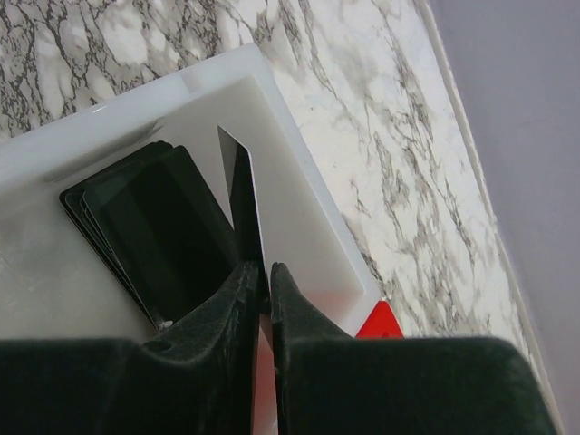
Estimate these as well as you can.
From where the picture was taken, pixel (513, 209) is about 49.3 centimeters away.
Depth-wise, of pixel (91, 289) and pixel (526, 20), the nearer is pixel (91, 289).
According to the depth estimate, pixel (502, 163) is 47.8 centimeters from the camera.
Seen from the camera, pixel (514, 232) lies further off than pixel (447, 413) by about 47.5 centimeters.
